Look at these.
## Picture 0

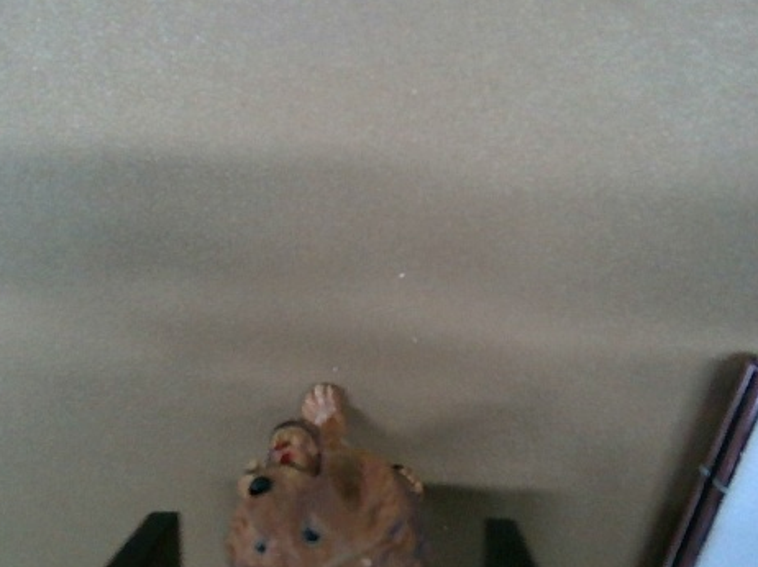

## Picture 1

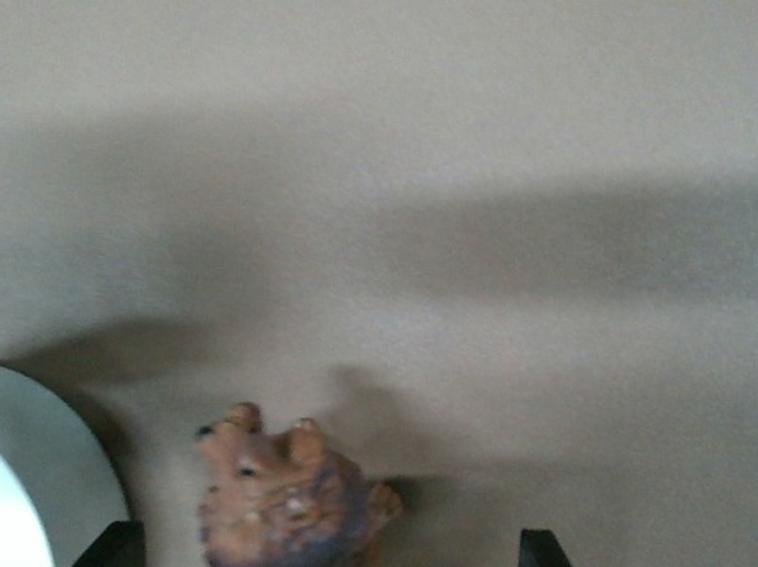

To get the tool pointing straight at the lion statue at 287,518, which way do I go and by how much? left 0.5 centimetres; up 3.0 centimetres
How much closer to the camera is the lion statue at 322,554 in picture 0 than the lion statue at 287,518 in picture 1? 2.9 centimetres
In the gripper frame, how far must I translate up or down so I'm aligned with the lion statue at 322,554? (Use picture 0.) up 3.7 centimetres
